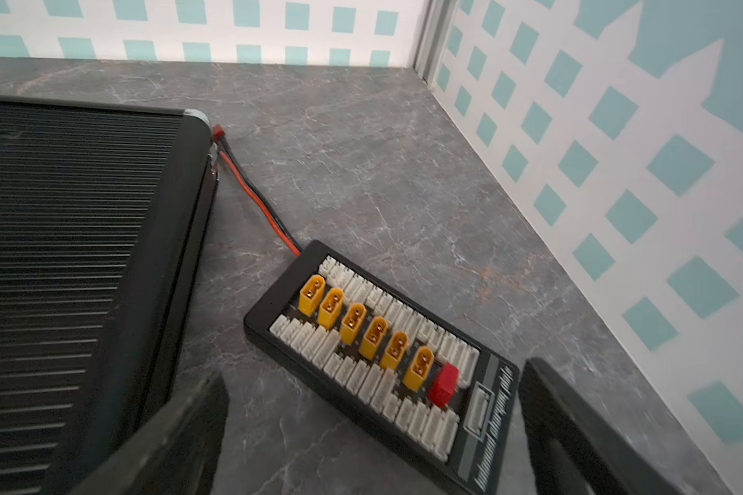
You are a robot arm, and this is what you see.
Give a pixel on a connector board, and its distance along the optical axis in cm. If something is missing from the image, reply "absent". (384, 355), 18.4 centimetres
